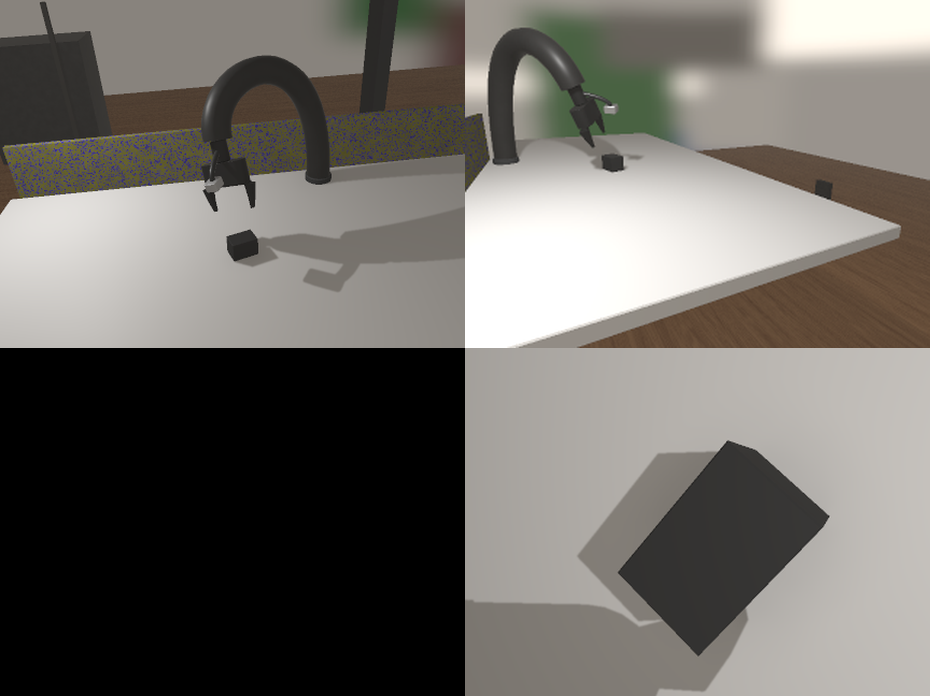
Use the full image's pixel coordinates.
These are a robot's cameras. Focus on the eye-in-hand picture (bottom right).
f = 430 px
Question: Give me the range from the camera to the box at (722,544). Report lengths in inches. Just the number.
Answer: 6.3

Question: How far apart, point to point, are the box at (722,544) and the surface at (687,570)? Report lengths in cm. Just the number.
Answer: 1.8

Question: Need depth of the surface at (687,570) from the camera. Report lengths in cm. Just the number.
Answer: 16.6

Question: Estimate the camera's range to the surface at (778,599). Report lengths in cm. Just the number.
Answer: 20.7

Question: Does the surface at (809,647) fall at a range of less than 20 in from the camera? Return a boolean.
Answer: true

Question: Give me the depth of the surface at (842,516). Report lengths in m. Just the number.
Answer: 0.194

